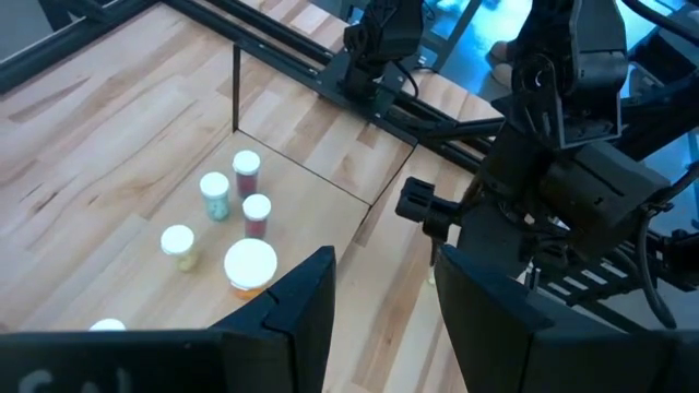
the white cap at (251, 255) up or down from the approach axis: Down.
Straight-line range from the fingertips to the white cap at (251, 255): 23.2 centimetres.
